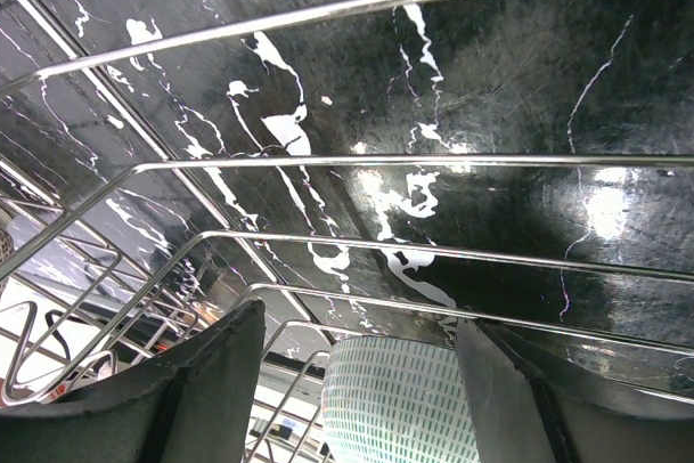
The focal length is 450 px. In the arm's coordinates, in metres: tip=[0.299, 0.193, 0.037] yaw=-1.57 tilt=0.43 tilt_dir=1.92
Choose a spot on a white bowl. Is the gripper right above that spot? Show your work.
White bowl: pixel (394, 403)
Going straight down, the gripper lands at: (388, 245)
Error right in the image ≈ 0.022 m
Error up in the image ≈ -0.014 m
Image right, in the arm's axes = (cos(yaw), sin(yaw)) = (cos(-1.57), sin(-1.57)) = (0.001, -1.000)
Image up, in the arm's axes = (-sin(yaw), cos(yaw)) = (1.000, 0.001)
Move = error right × image right + error up × image up = 0.022 × (0.001, -1.000) + (-0.014) × (1.000, 0.001) = (-0.014, -0.022) m
New position = tip + move = (0.299, 0.193) + (-0.014, -0.022) = (0.285, 0.171) m
Length of the move = √((-0.014)² + (-0.022)²) = 0.026 m
Lined up (within 0.02 m)? 0.026 ≥ 0.02, so no
